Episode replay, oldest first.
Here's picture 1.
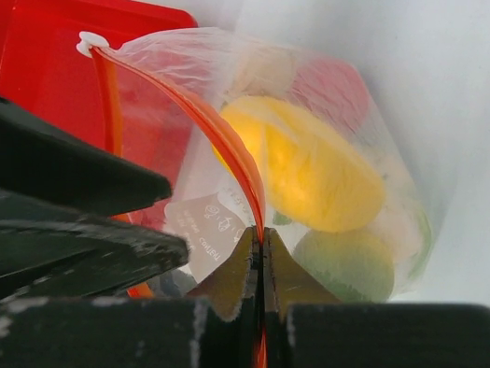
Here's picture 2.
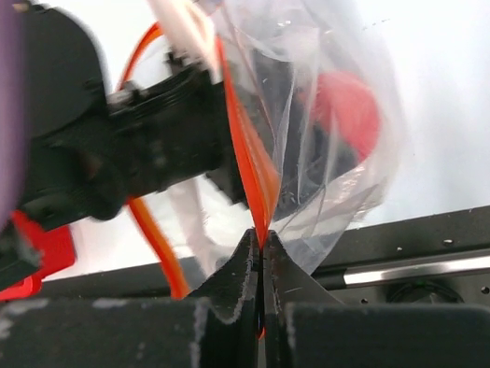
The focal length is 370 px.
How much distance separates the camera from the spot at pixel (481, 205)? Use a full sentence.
The distance from the camera to the spot at pixel (481, 205) is 30.7 cm.
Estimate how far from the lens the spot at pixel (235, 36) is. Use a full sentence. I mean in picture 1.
The z-distance from the camera to the spot at pixel (235, 36) is 43.4 cm.
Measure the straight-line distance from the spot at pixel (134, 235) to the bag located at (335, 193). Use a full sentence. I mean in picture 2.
Taking depth into account, the spot at pixel (134, 235) and the bag located at (335, 193) are 25.5 cm apart.
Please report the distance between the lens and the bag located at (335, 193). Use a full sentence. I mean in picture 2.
The bag located at (335, 193) lies at roughly 35.0 cm from the camera.
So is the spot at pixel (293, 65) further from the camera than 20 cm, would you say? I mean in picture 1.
Yes.
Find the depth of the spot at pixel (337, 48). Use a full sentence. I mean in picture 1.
Seen from the camera, the spot at pixel (337, 48) lies at a depth of 38.2 cm.
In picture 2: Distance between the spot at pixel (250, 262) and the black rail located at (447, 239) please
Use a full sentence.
The distance from the spot at pixel (250, 262) to the black rail located at (447, 239) is 28.3 cm.
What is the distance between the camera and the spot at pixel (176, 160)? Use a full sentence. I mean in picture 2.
The z-distance from the camera to the spot at pixel (176, 160) is 21.0 cm.
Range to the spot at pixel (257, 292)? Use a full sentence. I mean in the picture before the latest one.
As far as I can tell, the spot at pixel (257, 292) is 8.9 cm from the camera.
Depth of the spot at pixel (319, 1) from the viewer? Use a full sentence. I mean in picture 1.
From where the picture was taken, the spot at pixel (319, 1) is about 39.2 cm away.
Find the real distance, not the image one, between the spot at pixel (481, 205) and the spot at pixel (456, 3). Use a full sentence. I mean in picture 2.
Measured in 3D, the distance from the spot at pixel (481, 205) to the spot at pixel (456, 3) is 17.0 cm.
